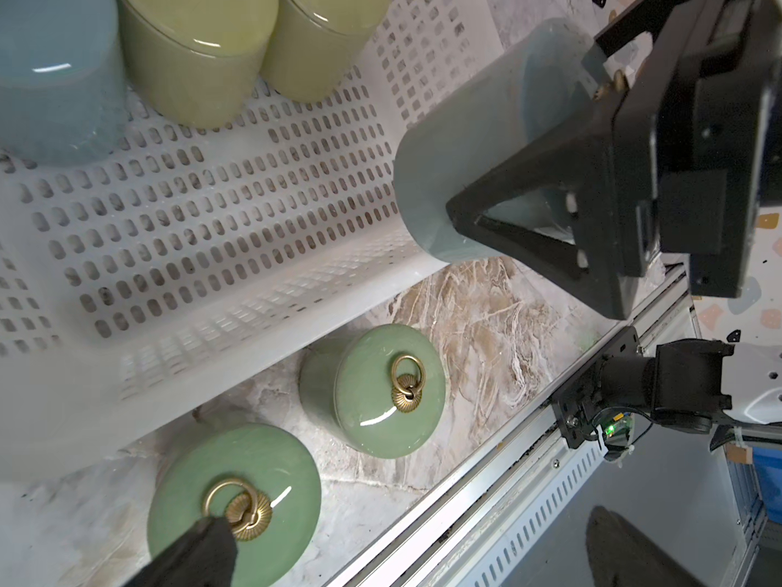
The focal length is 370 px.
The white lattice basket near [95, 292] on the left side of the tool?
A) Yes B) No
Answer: A)
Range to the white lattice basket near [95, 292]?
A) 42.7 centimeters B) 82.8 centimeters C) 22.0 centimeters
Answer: C)
